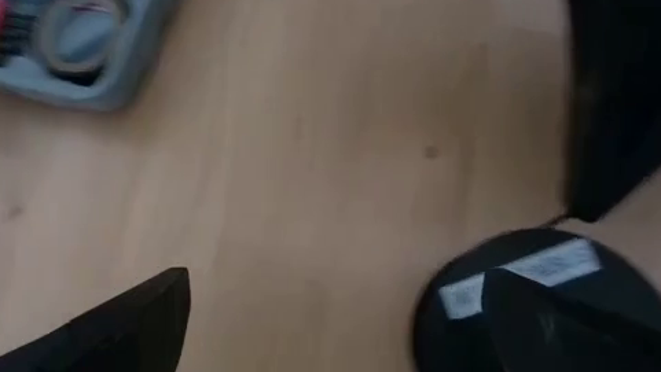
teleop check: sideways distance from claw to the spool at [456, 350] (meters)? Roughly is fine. Right by 0.04 metres.
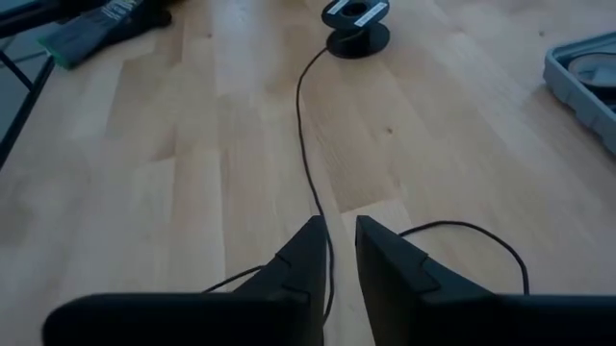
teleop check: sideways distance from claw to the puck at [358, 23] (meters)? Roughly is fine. Right by 0.03 metres.
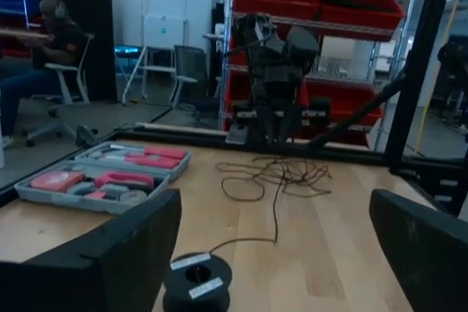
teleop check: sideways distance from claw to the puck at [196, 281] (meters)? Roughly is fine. Left by 0.07 metres.
